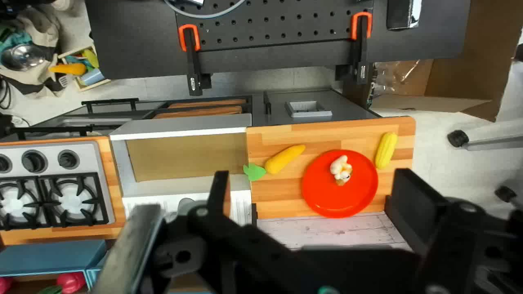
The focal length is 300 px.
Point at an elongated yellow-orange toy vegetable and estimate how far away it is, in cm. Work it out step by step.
Location: (276, 162)
Opposite edges: (267, 171), (299, 145)
Size in the image = sqrt((299 - 267)^2 + (171 - 145)^2) = 41 px
True size ≈ 9.8 cm
Distance = focal length * true size / size in the image = 300 * 9.8 / 41 = 71.7 cm
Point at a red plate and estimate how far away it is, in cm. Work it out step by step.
Location: (335, 200)
Opposite edges: (301, 183), (377, 183)
Size in the image = 377 - 301 = 76 px
True size ≈ 18.2 cm
Distance = focal length * true size / size in the image = 300 * 18.2 / 76 = 71.8 cm
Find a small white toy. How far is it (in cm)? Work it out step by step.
Location: (340, 168)
Opposite edges: (336, 159), (347, 181)
Size in the image = sqrt((347 - 336)^2 + (181 - 159)^2) = 25 px
True size ≈ 5.6 cm
Distance = focal length * true size / size in the image = 300 * 5.6 / 25 = 67.2 cm
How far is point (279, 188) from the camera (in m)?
0.757
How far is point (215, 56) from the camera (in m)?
0.686
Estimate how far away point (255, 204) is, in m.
0.772
